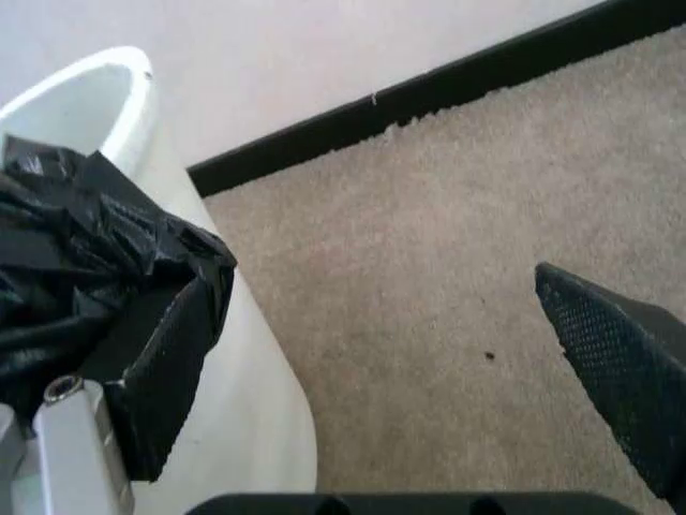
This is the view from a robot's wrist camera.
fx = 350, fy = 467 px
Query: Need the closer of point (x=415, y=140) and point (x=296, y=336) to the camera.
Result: point (x=296, y=336)
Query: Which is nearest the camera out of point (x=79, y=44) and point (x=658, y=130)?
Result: point (x=658, y=130)
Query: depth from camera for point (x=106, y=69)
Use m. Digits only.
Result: 0.200
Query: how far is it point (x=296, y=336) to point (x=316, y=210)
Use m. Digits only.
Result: 0.156
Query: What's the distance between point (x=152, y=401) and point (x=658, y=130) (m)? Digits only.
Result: 0.508
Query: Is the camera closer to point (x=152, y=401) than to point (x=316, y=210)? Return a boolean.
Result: true
